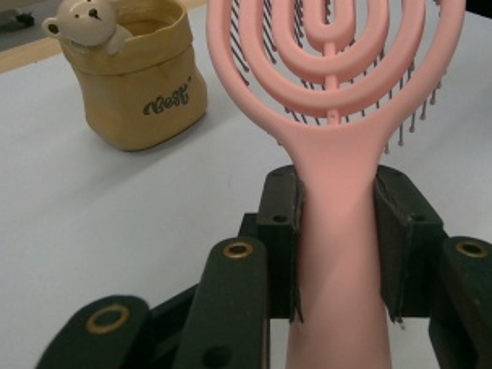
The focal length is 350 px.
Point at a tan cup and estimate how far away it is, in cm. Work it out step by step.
Location: (143, 83)
Endpoints: (81, 90), (193, 53)
Span in pixels = sqrt((193 - 81)**2 + (90 - 53)**2) = 118 px
Physical span ~ 7.4 cm
Distance = focal length * physical span / span in pixels = 350 * 7.4 / 118 = 21.9 cm
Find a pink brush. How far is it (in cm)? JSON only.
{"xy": [282, 21], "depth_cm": 9.8}
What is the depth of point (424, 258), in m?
0.072
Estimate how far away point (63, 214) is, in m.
0.210
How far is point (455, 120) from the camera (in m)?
0.271
